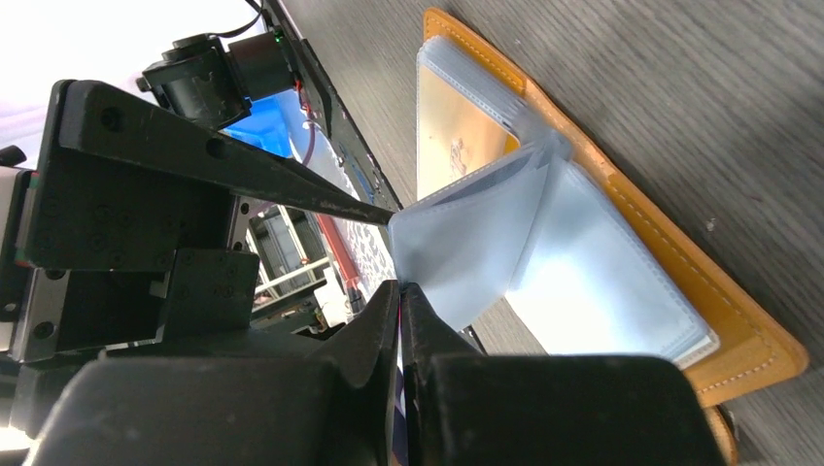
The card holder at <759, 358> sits 0.10 m from the gripper's fingertips.
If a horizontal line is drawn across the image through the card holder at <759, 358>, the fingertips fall above it.
